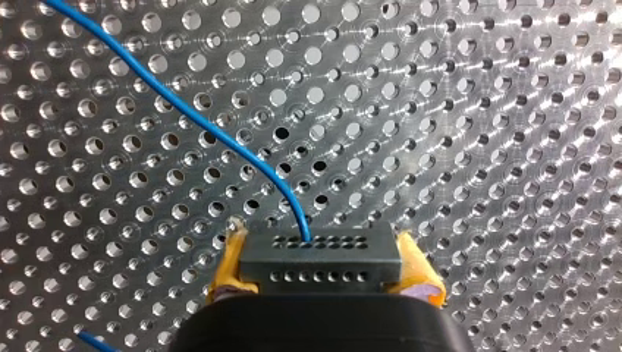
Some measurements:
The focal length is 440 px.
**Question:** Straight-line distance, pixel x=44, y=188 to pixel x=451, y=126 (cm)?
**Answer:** It's about 22.6 cm.

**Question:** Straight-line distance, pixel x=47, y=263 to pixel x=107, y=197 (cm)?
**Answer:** It's about 5.6 cm.

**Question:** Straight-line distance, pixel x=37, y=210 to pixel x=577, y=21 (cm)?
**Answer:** It's about 30.8 cm.

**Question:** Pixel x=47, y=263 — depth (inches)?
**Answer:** Around 10.1 in.

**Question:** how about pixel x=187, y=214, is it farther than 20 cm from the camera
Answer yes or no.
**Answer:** yes

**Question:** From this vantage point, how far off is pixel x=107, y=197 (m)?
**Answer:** Approximately 0.247 m.

